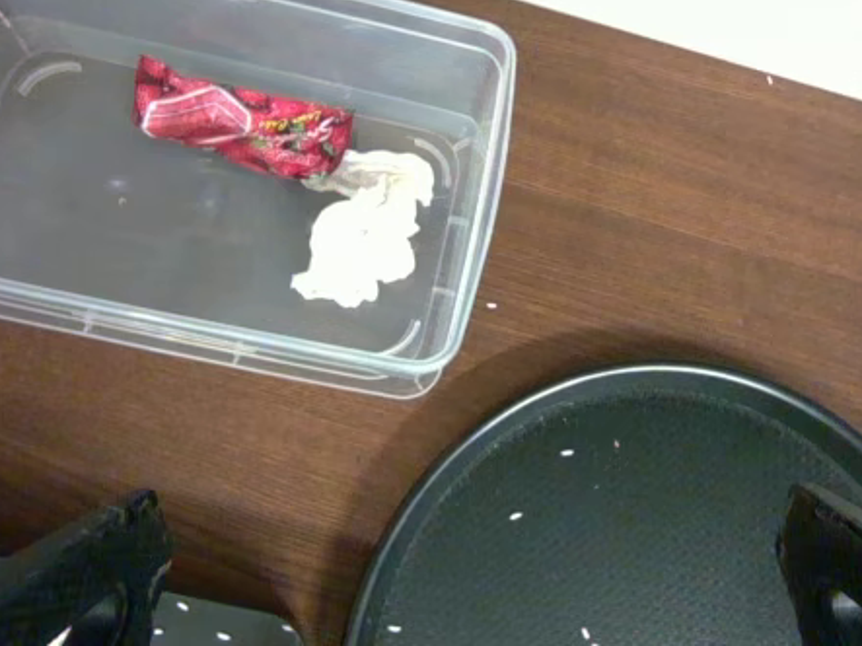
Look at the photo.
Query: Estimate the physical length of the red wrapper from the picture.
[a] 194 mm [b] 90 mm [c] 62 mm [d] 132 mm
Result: [d] 132 mm
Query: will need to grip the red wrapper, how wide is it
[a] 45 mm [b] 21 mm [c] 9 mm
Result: [a] 45 mm
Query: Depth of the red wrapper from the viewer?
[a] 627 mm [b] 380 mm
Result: [b] 380 mm
